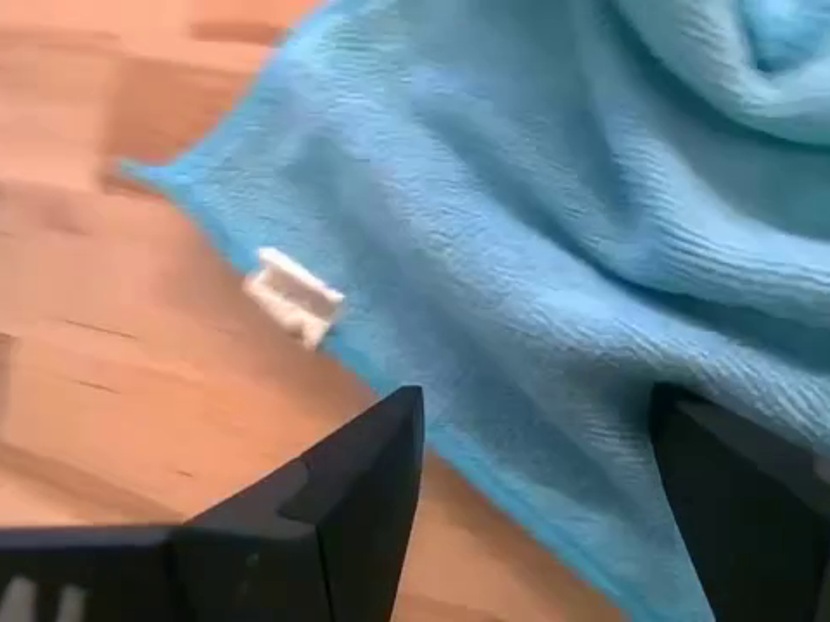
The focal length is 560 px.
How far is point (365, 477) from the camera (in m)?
0.071
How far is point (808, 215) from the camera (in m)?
0.101
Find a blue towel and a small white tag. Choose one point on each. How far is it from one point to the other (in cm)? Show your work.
Blue towel: pixel (654, 227), depth ≈ 10.0 cm
Small white tag: pixel (293, 294), depth ≈ 13.0 cm
Difference in the image plane ≈ 7.6 cm
Depth difference = 13.0 − 10.0 = 3.0 cm
Distance = √(difference in the image plane² + depth difference²) = √(7.6² + 3.0²) = 8.2 cm
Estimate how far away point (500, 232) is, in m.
0.112
